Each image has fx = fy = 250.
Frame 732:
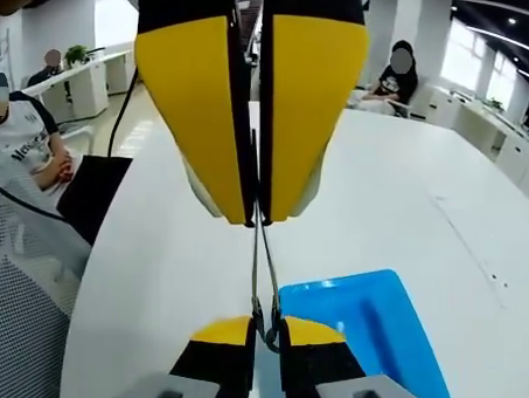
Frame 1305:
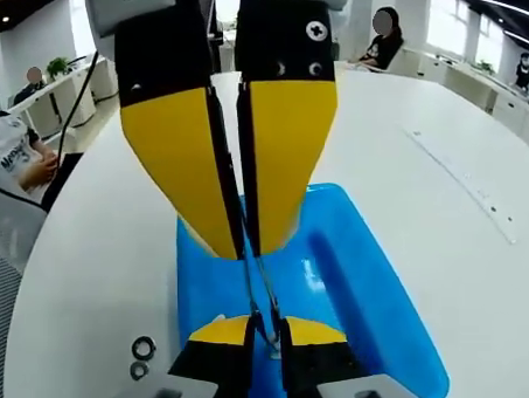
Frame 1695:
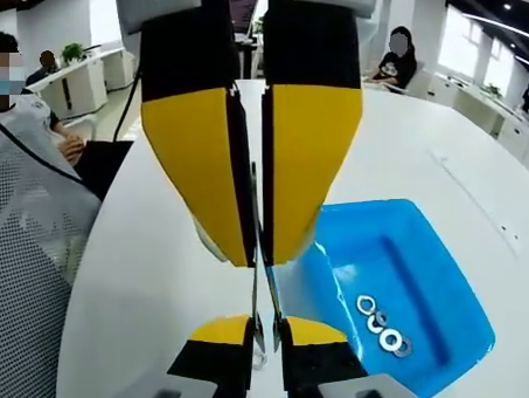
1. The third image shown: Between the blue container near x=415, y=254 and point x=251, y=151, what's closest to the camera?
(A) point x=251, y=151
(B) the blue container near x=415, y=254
(B) the blue container near x=415, y=254
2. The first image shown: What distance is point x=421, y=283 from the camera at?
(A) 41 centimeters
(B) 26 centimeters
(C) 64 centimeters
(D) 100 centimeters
(B) 26 centimeters
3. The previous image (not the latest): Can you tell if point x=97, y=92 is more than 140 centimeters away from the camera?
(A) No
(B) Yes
(B) Yes
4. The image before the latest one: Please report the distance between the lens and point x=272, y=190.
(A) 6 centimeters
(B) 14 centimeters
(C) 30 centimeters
(A) 6 centimeters
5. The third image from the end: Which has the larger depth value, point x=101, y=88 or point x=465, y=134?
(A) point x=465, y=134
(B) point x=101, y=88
(B) point x=101, y=88
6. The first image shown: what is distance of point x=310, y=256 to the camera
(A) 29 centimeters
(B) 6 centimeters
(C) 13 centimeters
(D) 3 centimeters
(A) 29 centimeters
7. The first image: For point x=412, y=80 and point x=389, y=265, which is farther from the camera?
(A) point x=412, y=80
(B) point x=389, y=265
(A) point x=412, y=80
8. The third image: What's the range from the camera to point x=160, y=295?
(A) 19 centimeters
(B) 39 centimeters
(A) 19 centimeters
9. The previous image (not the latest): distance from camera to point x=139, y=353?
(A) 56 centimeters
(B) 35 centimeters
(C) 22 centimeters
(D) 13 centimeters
(D) 13 centimeters
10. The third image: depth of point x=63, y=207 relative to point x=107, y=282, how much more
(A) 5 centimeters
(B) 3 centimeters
(B) 3 centimeters
